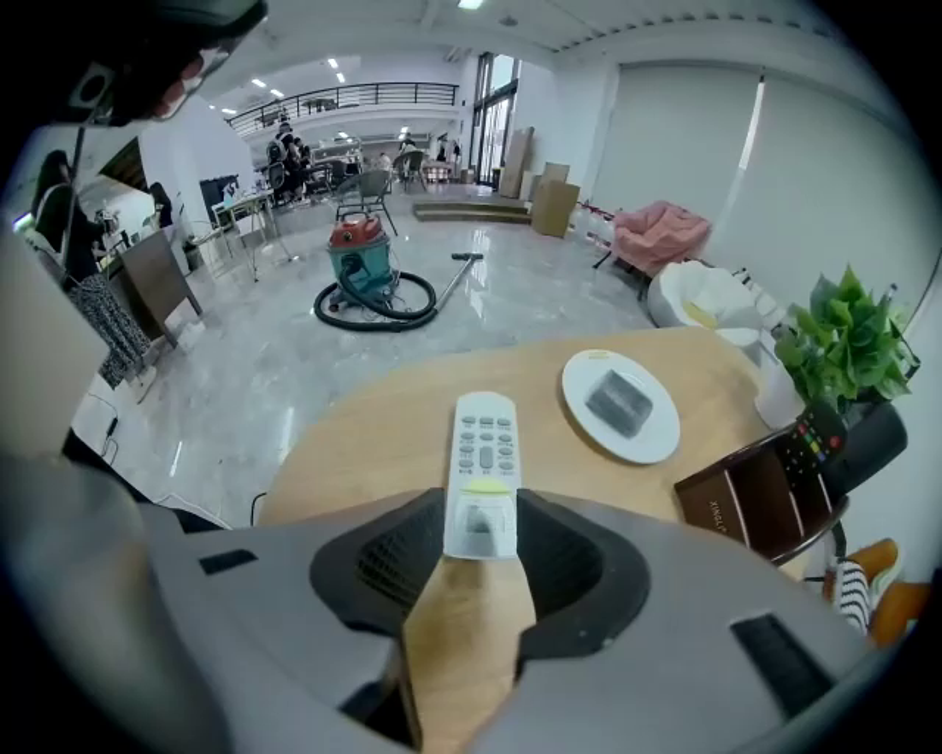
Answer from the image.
Please work out how wide the white remote control is. Use centimeters.
5.1cm
Say the depth of the white remote control. Use centimeters.
16.9cm
